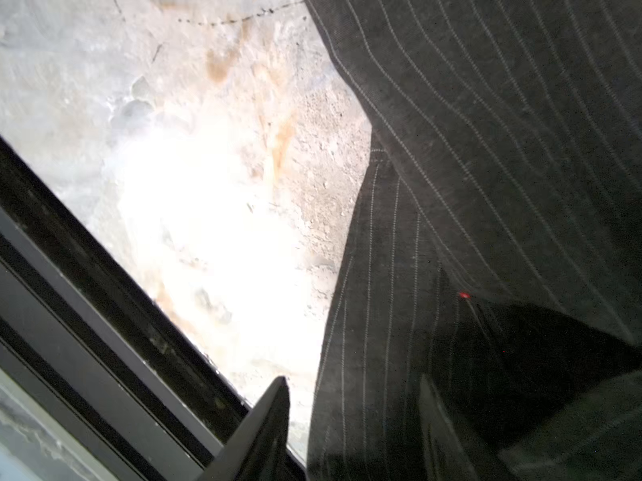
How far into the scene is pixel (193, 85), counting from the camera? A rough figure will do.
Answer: 13 cm
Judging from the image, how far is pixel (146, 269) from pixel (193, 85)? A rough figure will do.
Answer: 9 cm
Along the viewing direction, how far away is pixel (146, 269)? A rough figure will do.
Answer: 15 cm
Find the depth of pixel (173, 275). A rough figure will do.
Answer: 15 cm
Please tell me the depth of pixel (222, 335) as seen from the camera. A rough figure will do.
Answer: 15 cm
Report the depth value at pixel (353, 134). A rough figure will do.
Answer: 13 cm
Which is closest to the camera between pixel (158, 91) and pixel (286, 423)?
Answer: Pixel (286, 423)
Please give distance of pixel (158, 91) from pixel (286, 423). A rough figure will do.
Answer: 15 cm
